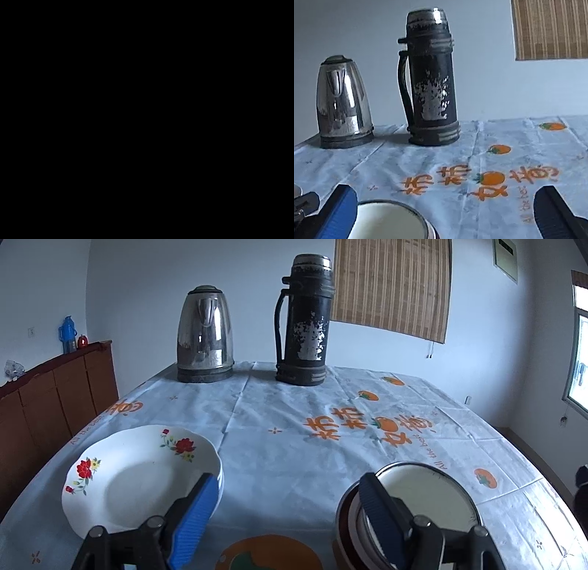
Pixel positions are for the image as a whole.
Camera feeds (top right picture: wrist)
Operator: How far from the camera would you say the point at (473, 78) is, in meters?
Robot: Approximately 1.948 meters
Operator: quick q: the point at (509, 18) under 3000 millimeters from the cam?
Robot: Yes
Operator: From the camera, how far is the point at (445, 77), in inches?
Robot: Approximately 26.3 inches
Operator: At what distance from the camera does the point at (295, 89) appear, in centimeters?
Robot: Approximately 228.3 centimeters
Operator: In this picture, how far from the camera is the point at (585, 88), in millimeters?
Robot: Approximately 1801 millimeters
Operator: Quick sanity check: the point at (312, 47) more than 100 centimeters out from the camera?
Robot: Yes
